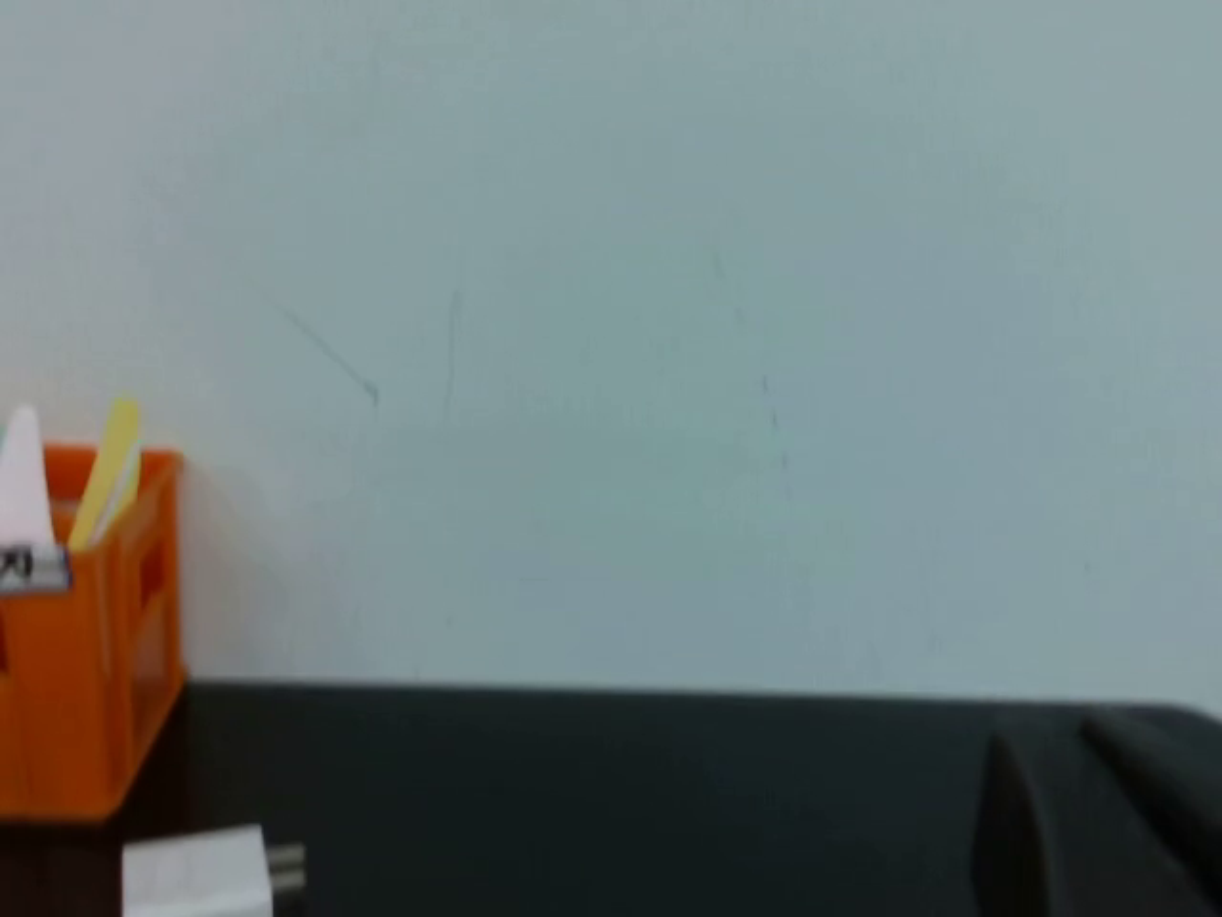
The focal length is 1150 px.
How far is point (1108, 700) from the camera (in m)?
0.70
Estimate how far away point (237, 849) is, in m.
0.46
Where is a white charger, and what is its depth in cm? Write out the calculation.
Position in the image: (201, 874)
Edges: (123, 871), (304, 871)
Size in the image = 304 - 123 = 181 px
Physical size ~ 7.7 cm
Distance from the camera = focal length * physical size / size in the image = 1150 * 7.7 / 181 = 48.9 cm
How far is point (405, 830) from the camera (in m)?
0.54
